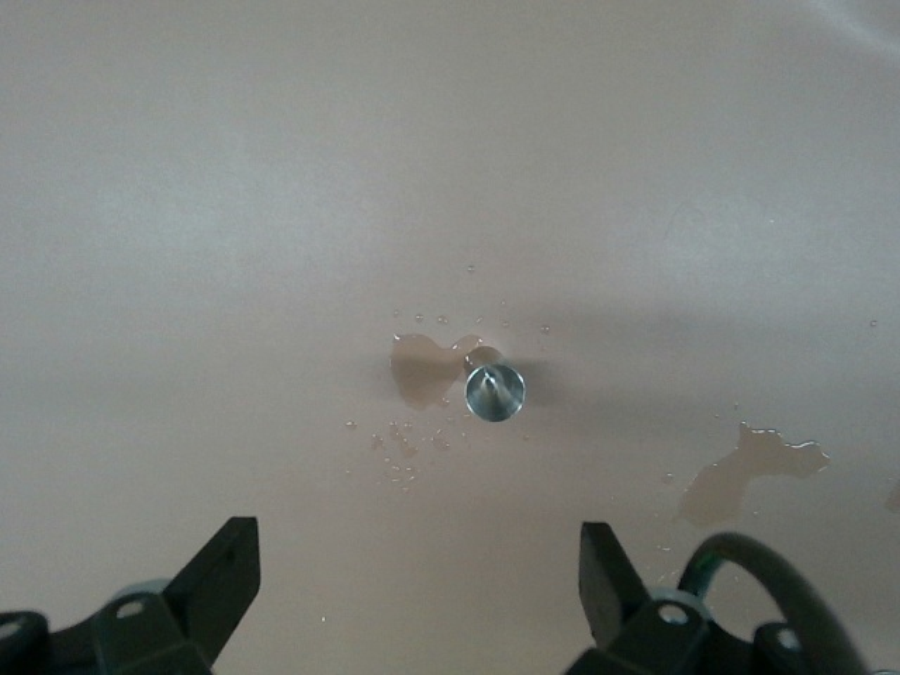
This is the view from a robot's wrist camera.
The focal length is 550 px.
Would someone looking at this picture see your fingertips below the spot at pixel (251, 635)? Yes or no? No.
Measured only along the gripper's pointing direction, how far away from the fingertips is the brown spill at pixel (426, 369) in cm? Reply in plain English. I'd say 38.4 cm.
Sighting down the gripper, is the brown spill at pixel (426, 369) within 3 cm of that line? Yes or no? yes
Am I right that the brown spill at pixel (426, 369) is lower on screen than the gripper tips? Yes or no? No.
